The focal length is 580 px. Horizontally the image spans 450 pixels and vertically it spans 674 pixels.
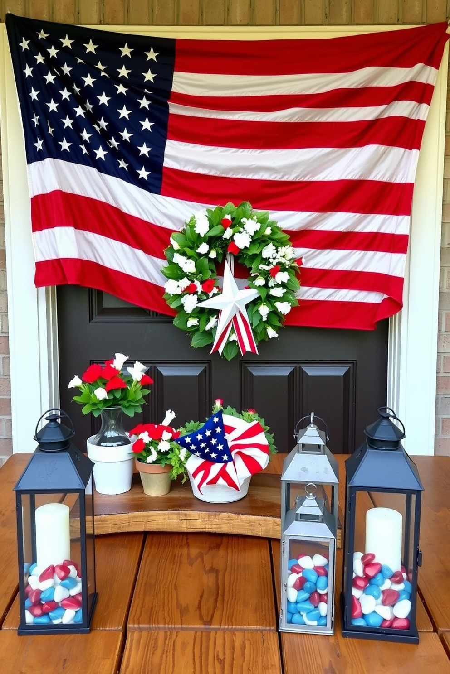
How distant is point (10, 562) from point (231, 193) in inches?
69.3

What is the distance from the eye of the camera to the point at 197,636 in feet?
3.03

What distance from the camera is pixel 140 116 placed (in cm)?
245

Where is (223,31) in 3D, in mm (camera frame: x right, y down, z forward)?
(-5, -1291, 2457)

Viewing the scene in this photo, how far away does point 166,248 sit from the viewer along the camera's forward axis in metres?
2.44

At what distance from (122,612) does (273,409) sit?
1.78 m

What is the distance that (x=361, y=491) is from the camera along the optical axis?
915mm

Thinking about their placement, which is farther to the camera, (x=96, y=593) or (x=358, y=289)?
(x=358, y=289)

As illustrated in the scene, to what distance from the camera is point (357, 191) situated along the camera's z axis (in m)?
2.46

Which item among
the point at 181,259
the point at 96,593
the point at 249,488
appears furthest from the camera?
the point at 181,259

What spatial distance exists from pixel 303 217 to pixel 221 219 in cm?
36

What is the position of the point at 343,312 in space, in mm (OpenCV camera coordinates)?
(516, -106, 2535)

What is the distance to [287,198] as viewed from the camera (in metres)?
2.47

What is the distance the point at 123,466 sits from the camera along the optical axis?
1337mm

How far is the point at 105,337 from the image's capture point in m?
2.71

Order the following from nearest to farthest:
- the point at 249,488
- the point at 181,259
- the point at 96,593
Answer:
the point at 96,593, the point at 249,488, the point at 181,259

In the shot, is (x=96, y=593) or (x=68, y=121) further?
(x=68, y=121)

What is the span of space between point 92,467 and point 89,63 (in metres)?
1.97

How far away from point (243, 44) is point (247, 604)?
86.4 inches

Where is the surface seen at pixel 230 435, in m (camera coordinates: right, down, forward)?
(0.01, 0.21, 1.24)

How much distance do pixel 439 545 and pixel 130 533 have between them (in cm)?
65

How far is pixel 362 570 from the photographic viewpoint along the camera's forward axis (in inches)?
36.5

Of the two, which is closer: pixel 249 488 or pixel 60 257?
pixel 249 488
